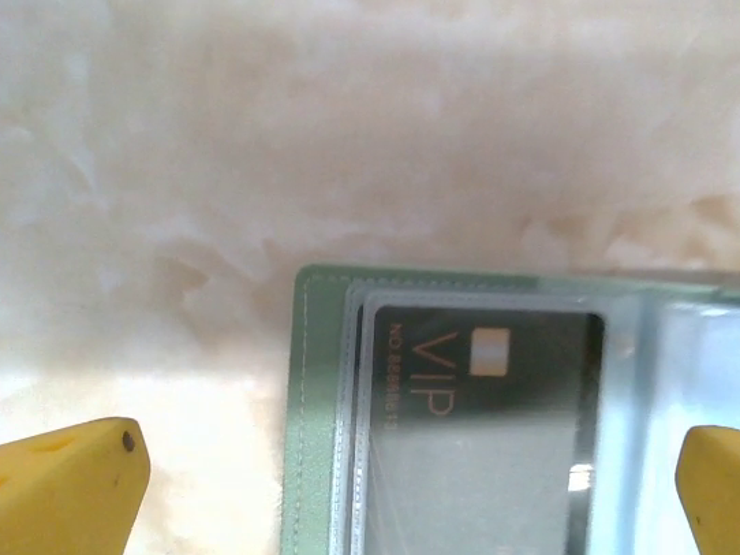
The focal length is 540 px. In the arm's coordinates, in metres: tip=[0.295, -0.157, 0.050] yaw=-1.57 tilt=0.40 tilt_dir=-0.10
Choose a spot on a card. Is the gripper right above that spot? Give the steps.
Card: at (414, 458)
Going straight down, the gripper lands at: (404, 383)
Gap right in the image ≈ 0.002 m
Gap up in the image ≈ -0.020 m
Image right, in the arm's axes = (cos(yaw), sin(yaw)) = (cos(-1.57), sin(-1.57)) = (0.001, -1.000)
Image up, in the arm's axes = (-sin(yaw), cos(yaw)) = (1.000, 0.001)
Move = gap right × image right + gap up × image up = 0.002 × (0.001, -1.000) + (-0.020) × (1.000, 0.001) = (-0.020, -0.002) m
Target = tip + move = (0.295, -0.157) + (-0.020, -0.002) = (0.275, -0.159) m
Distance to move = √((-0.020)² + (-0.002)²) = 0.02010 m
Lined up (within 0.02 m)? 0.02010 ≥ 0.02, so no
